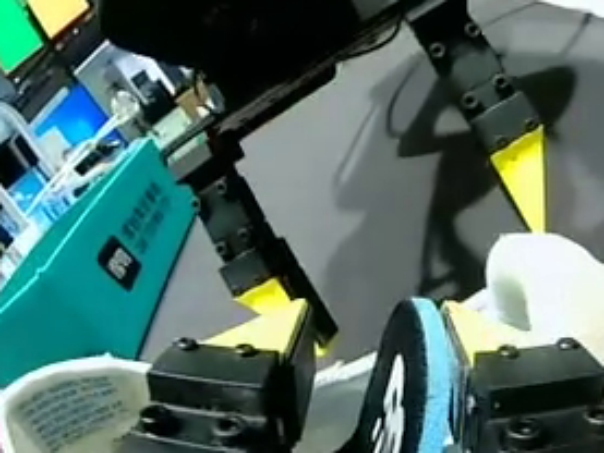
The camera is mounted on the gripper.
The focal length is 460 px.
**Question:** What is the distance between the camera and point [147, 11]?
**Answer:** approximately 11.2 centimetres

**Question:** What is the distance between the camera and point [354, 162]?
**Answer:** approximately 50.5 centimetres

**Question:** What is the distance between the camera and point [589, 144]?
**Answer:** approximately 26.8 centimetres

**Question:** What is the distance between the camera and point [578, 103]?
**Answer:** approximately 30.5 centimetres

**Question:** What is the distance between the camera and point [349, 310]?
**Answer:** approximately 32.2 centimetres

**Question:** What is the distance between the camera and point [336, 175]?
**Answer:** approximately 50.8 centimetres

